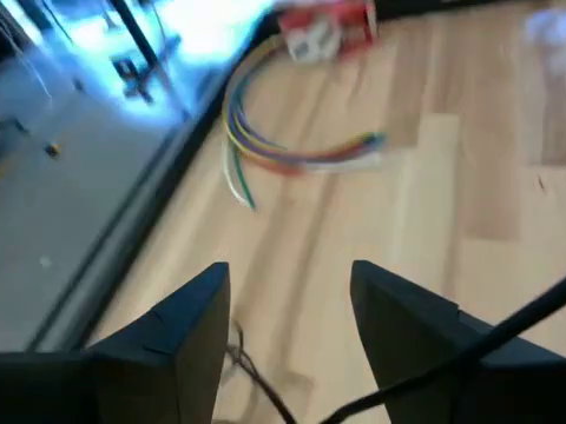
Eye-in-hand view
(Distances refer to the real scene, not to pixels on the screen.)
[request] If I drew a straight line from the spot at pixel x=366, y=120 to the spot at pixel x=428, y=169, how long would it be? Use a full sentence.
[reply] Measured in 3D, the distance from the spot at pixel x=366, y=120 to the spot at pixel x=428, y=169 is 107 mm.
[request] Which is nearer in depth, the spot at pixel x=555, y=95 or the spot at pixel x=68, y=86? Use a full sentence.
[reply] In this photo, of the spot at pixel x=555, y=95 and the spot at pixel x=68, y=86, the one closer to the camera is the spot at pixel x=555, y=95.
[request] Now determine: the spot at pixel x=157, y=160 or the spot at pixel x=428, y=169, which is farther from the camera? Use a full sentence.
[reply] Measured from the camera, the farther of the spot at pixel x=157, y=160 and the spot at pixel x=428, y=169 is the spot at pixel x=157, y=160.
